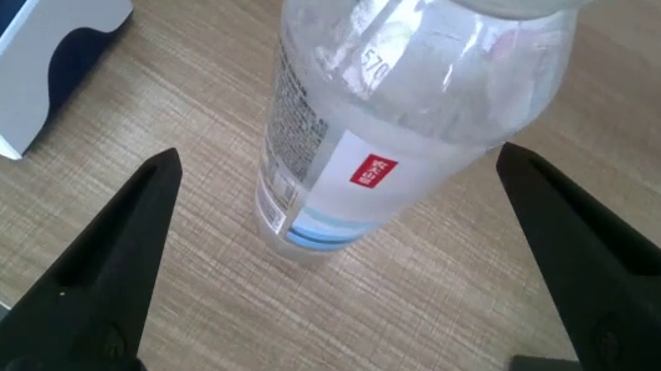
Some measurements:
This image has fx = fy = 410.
What's the depth to the bottle near (408, 94) (metres)? Roughly is fine. Digits only. 0.07
Estimate the distance from the camera to point (273, 253). (Unit: metres) Roughly is fine. Digits only. 0.21
Say the depth of point (355, 84). (Unit: metres) Roughly is fine. Digits only. 0.07
In this picture, how far from the camera is point (124, 343) (metres)? Roughly is fine. Digits only. 0.08
Estimate the distance from the camera to point (90, 63). (Unit: metres) Roughly is fine. Digits only. 0.21
From point (139, 283), how far is the bottle near (408, 94) (metres)? Roughly is fine. Digits only. 0.07
